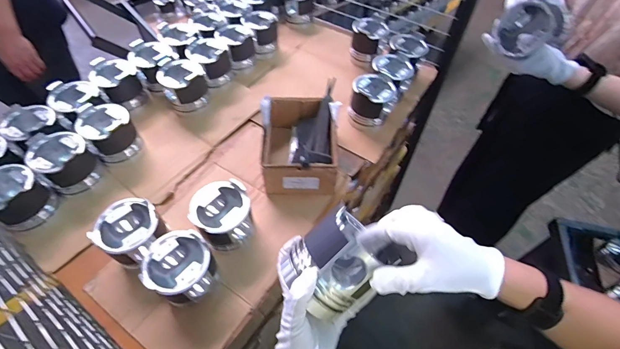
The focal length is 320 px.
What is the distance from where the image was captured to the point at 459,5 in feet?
2.62

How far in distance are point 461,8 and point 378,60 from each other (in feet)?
0.80

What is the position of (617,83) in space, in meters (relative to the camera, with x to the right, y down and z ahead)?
(0.577, -0.171, 0.599)

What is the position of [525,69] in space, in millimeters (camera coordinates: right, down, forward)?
(430, -211, 638)

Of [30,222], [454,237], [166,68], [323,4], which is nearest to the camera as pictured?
[454,237]

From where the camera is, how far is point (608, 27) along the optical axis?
628mm

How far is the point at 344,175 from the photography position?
0.70 metres

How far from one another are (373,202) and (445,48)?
524mm

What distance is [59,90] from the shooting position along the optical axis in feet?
2.26

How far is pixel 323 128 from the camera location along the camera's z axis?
0.68m

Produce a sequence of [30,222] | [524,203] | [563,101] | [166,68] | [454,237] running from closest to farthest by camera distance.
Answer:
[454,237], [30,222], [166,68], [563,101], [524,203]

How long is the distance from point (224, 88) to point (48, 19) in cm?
87.8

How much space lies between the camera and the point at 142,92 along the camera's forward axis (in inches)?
31.89

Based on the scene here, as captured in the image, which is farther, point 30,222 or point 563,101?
point 563,101

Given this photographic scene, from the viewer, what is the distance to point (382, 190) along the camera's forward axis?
1.16 m

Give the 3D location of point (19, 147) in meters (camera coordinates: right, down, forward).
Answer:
(-0.585, -0.054, 0.641)

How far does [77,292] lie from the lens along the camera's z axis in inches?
22.02

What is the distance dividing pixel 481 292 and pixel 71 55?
5.228 ft

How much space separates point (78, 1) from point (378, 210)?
1637mm

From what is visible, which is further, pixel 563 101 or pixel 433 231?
pixel 563 101

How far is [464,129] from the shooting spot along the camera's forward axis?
1972 mm

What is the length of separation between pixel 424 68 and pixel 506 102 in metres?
0.28

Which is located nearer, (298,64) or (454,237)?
(454,237)
